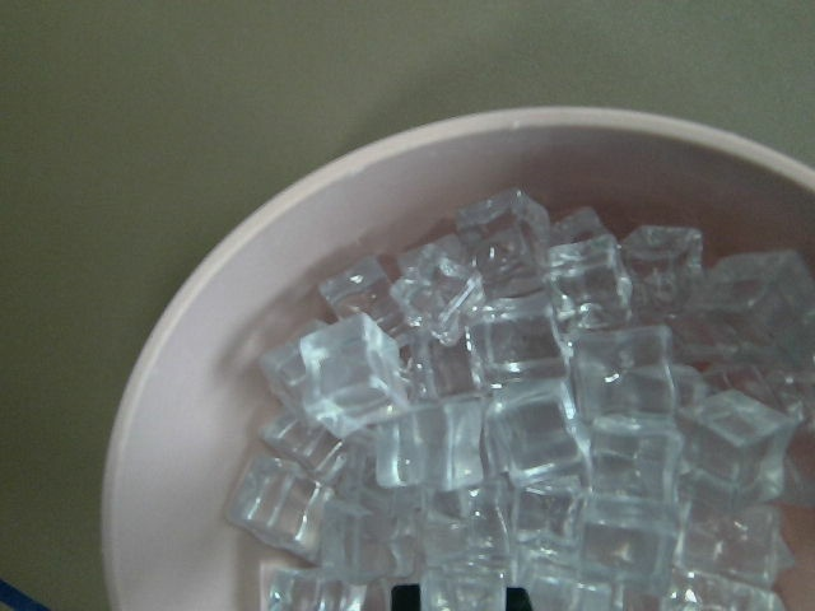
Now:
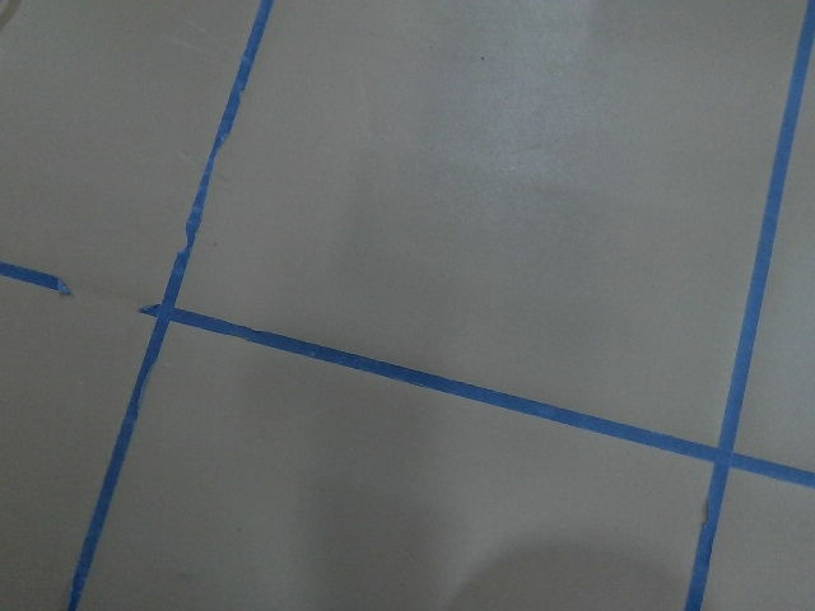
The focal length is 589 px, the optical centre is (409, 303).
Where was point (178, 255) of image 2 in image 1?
out of view
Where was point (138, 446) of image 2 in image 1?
out of view
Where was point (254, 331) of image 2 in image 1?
out of view
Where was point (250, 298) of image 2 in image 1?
out of view
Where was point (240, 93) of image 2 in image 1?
out of view
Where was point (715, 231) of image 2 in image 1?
out of view
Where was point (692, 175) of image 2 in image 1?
out of view
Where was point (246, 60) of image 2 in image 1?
out of view
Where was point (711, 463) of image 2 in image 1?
out of view
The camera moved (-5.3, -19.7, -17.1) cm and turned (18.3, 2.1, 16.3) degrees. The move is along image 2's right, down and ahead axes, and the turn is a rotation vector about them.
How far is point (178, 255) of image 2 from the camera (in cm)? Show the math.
Match in image 1: out of view, so can't triangulate
Depth ≈ 43.5 cm
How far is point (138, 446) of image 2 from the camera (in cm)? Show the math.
Match in image 1: out of view, so can't triangulate
Depth ≈ 41.7 cm
